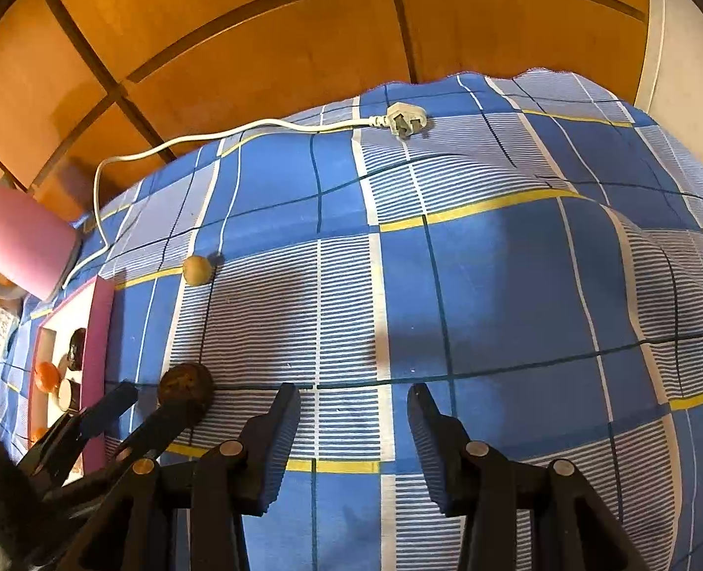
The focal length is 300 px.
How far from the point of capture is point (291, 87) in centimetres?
32.4

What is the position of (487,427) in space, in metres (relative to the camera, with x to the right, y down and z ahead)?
(0.071, 0.072, 0.134)

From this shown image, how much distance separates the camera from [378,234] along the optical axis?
0.21 meters

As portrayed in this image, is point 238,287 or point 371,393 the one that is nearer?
point 371,393

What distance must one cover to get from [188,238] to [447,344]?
25.5cm

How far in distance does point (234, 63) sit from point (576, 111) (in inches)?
16.18

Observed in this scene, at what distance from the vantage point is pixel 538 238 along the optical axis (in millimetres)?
167

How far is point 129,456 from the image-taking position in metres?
0.10

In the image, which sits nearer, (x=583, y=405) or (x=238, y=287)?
(x=583, y=405)

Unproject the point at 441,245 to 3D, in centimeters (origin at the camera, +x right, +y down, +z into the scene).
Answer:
(5.9, -2.7, 19.3)

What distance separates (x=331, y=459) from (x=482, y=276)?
0.14 m

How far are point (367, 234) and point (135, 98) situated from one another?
1.324 ft

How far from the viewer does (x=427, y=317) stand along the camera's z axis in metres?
0.17

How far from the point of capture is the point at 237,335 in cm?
20.1

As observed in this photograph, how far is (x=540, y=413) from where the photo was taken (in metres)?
0.13

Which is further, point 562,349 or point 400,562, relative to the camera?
point 562,349

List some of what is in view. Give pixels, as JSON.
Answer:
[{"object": "pink kettle", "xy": [19, 246]}]

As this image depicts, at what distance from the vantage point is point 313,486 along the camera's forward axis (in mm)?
139
